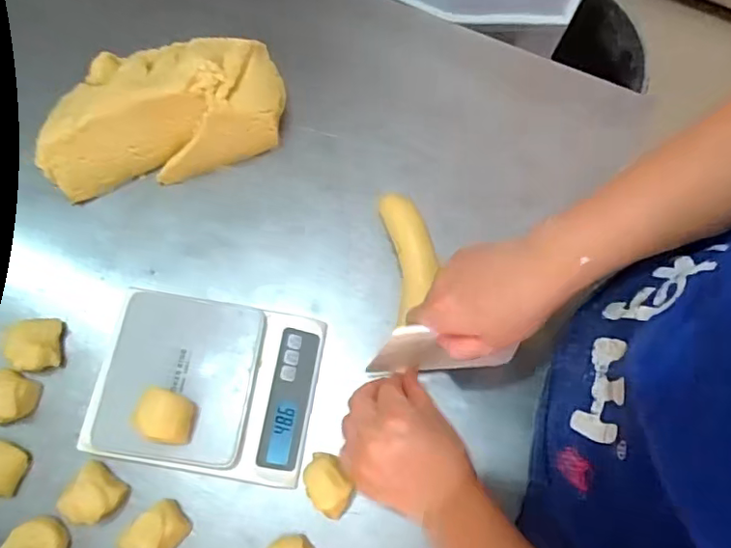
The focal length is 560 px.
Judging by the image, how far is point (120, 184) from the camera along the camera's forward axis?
0.579 m

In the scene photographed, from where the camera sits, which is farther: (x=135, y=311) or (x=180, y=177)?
(x=180, y=177)

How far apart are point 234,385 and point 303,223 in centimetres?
17.8

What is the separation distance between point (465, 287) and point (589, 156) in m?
0.287

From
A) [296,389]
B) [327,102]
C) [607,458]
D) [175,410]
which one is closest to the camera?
[607,458]

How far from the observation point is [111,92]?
55.0cm

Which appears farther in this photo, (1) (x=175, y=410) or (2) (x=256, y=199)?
(2) (x=256, y=199)

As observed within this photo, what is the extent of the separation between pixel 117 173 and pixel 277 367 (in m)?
0.260

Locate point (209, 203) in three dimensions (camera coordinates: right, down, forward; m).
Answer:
(-0.162, -0.074, 0.584)

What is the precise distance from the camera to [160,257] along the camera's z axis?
0.565m

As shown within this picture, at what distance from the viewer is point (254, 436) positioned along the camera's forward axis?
0.484 m

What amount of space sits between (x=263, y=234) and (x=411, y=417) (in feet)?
0.816

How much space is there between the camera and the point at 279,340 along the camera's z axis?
51.2cm

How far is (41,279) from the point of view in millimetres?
545

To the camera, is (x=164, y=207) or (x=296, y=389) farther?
(x=164, y=207)

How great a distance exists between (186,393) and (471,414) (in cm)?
26.2

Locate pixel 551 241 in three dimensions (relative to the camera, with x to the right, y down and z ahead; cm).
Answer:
(12.6, -2.2, 37.9)

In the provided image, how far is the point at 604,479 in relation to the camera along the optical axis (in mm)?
335

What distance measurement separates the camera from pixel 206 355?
491mm

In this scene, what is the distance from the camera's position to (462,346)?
1.379 feet

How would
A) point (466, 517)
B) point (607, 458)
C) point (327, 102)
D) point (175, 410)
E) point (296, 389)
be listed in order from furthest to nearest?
1. point (327, 102)
2. point (296, 389)
3. point (175, 410)
4. point (466, 517)
5. point (607, 458)

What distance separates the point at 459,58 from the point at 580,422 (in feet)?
1.453

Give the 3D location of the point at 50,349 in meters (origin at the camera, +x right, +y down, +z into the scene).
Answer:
(-0.282, 0.068, 0.503)
